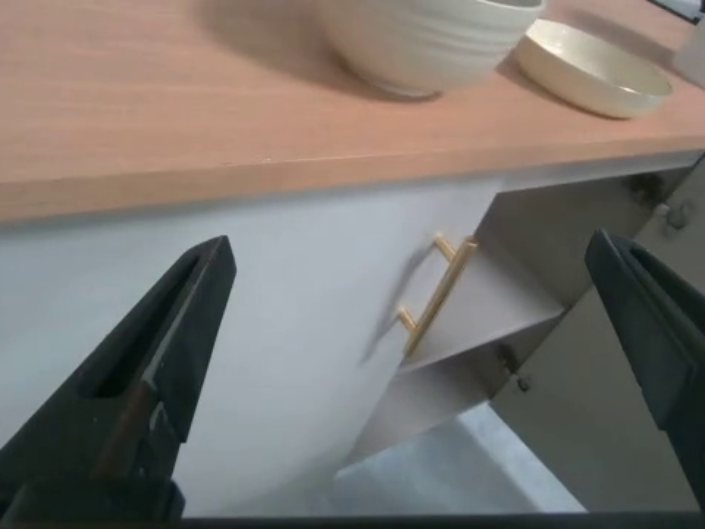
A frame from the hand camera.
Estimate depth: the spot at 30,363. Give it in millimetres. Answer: The spot at 30,363 sits about 264 mm away.
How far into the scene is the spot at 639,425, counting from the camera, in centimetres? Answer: Roughly 73.8 cm from the viewpoint.
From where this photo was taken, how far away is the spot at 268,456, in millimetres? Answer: The spot at 268,456 sits about 590 mm away.
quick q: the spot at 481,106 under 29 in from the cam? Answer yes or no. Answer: yes
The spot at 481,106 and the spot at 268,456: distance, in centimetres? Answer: Just about 47.4 cm.
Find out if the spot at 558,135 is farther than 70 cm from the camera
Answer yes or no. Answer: no
